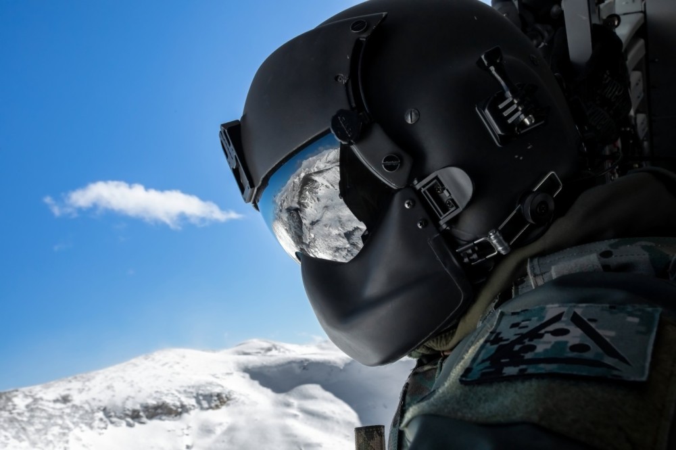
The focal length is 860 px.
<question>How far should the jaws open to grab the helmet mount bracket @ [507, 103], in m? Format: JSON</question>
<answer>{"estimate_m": 0.052}</answer>
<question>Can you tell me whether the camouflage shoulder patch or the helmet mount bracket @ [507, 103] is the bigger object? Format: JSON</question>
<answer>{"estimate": "camouflage shoulder patch"}</answer>
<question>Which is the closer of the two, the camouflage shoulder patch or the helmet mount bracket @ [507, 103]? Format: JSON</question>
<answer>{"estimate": "camouflage shoulder patch"}</answer>
